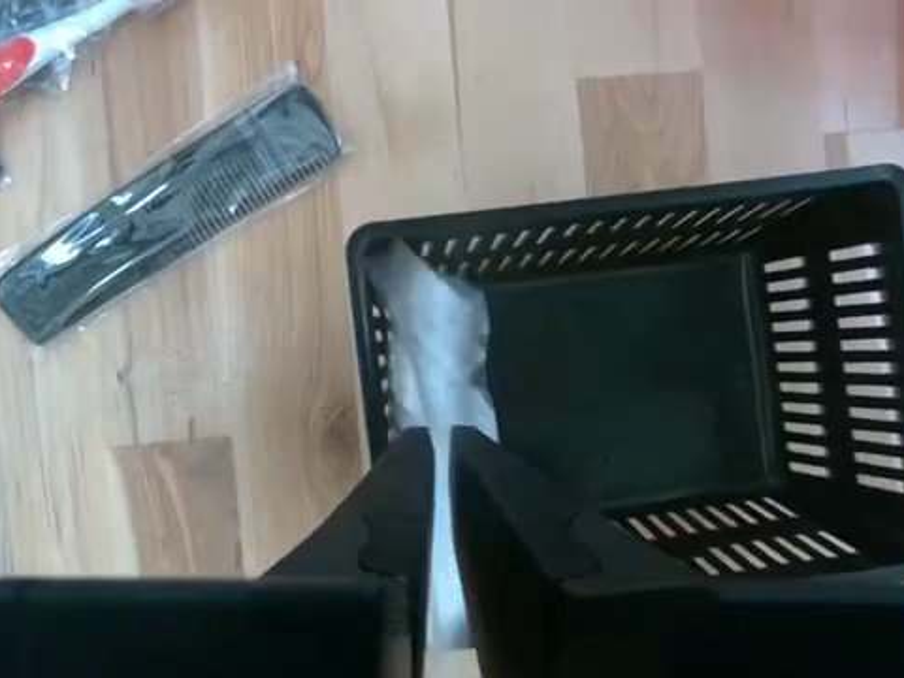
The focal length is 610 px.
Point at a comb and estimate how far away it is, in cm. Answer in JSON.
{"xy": [272, 147], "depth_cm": 20.7}
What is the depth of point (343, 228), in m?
0.21
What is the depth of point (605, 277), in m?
0.21
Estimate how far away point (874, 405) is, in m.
0.18
